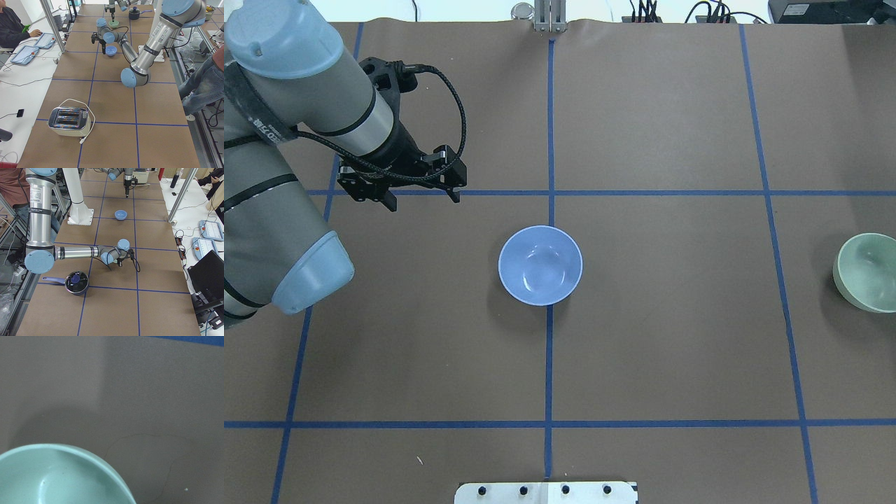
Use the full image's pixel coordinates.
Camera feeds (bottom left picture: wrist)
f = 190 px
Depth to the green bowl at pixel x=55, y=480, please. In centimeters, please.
The depth is 18.7 cm.

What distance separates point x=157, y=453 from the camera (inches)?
Depth: 7.1 in.

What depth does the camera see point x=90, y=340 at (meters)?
Around 0.178 m.

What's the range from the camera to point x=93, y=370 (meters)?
0.180 m from the camera.

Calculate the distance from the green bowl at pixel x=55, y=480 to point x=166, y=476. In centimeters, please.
They're about 10.5 cm apart.

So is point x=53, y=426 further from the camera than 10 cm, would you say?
Yes.

